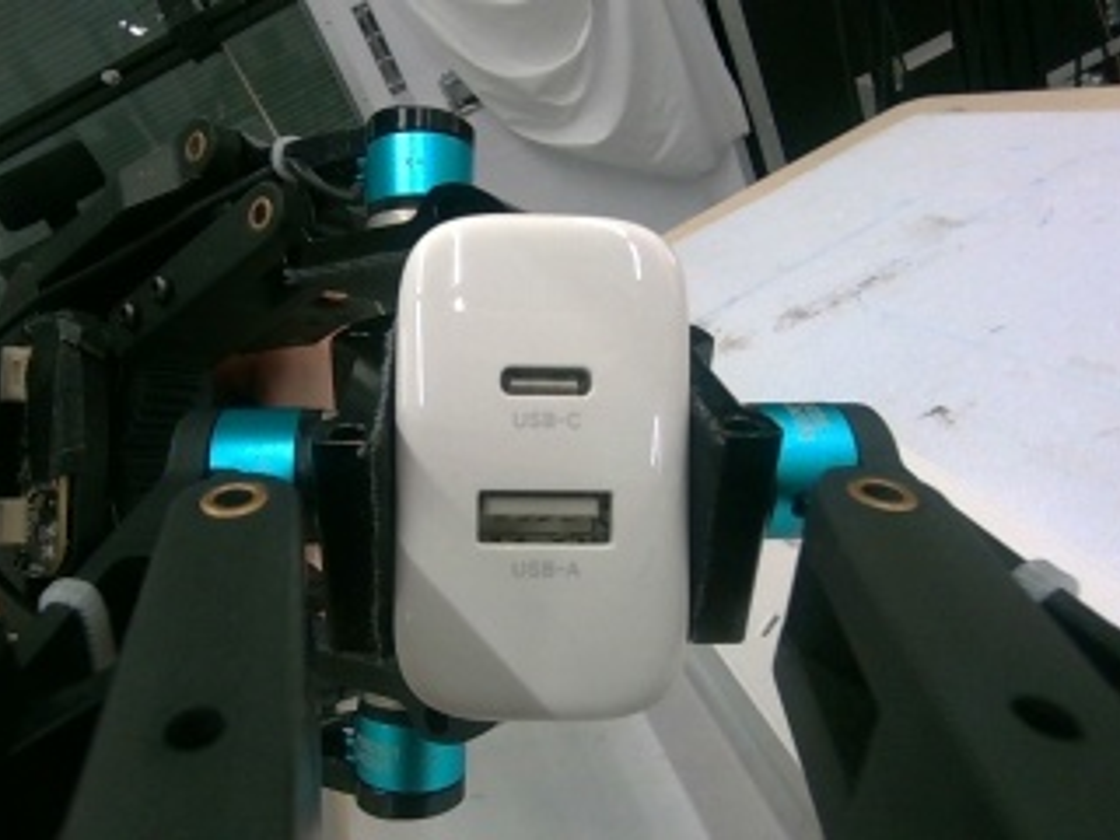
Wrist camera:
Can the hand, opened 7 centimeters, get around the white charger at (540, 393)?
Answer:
yes
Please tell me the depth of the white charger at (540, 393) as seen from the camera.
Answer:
9.0 centimeters
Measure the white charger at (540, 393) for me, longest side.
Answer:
6.0 centimeters
